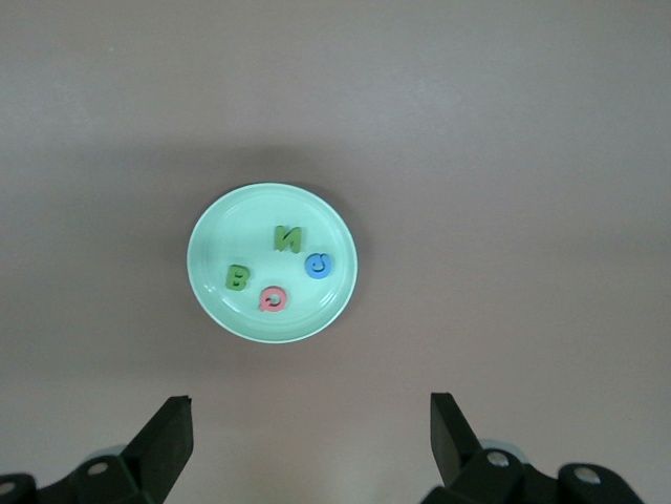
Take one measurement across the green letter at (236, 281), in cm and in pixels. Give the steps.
True size ≈ 3.2 cm
Edges: (234, 290), (241, 266)
Apparent size = √((241 − 234)² + (290 − 266)²) = 25 px
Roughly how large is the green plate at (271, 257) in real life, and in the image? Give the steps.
True size ≈ 19.7 cm
Edges: (213, 204), (331, 322)
Apparent size = √((331 − 213)² + (322 − 204)²) = 167 px
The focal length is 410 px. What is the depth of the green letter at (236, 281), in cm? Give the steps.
Depth = focal length × true size ÷ apparent size = 410 × 3.2 ÷ 25 = 52.5 cm
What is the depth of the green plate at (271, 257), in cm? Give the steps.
Depth = focal length × true size ÷ apparent size = 410 × 19.7 ÷ 167 = 48.4 cm
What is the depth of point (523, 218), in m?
0.491
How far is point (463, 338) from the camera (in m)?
0.536
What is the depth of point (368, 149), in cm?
46.4
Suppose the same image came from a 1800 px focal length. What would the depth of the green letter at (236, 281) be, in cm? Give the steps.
Depth = focal length × true size ÷ apparent size = 1800 × 3.2 ÷ 25 = 230.4 cm
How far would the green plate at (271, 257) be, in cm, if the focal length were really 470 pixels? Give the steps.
Depth = focal length × true size ÷ apparent size = 470 × 19.7 ÷ 167 = 55.4 cm
